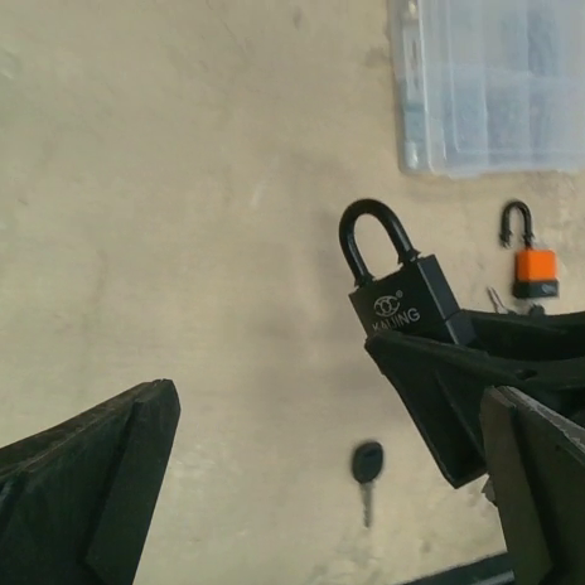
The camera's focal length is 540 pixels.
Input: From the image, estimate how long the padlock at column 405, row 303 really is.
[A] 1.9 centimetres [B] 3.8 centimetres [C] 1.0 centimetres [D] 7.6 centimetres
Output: D
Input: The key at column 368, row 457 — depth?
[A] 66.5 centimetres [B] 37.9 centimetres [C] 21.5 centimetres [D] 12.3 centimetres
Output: B
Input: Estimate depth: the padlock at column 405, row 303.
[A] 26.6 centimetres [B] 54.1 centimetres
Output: A
